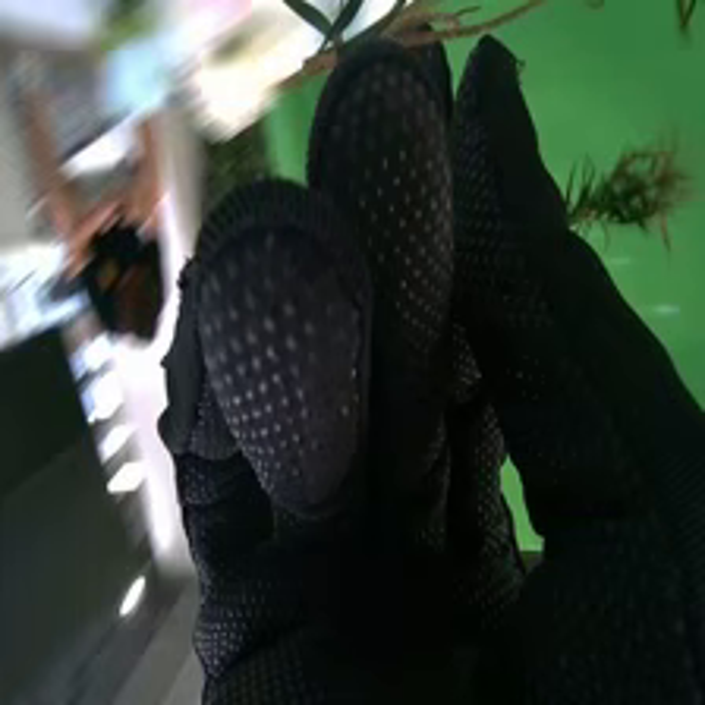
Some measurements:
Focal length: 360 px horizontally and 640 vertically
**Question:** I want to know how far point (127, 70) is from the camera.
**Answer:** approx. 20.6cm

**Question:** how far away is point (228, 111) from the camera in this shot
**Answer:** approx. 28.0cm

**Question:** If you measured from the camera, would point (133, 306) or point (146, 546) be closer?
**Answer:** point (133, 306)

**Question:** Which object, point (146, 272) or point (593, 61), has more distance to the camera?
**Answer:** point (146, 272)

